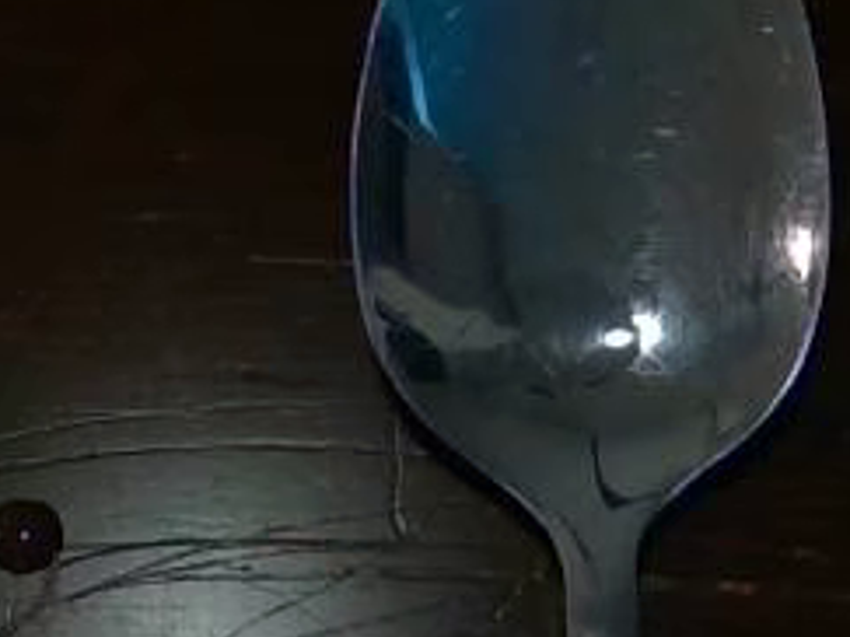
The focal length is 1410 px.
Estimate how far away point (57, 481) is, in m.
0.13
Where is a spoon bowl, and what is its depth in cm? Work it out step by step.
Pixel: (603, 124)
Opposite edges: (355, 283), (823, 283)
Size in pixels = 823 − 355 = 468 px
True size ≈ 3.6 cm
Depth = focal length × true size / size in pixels = 1410 × 3.6 / 468 = 10.8 cm
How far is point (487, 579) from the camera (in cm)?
11.1
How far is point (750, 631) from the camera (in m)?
0.12
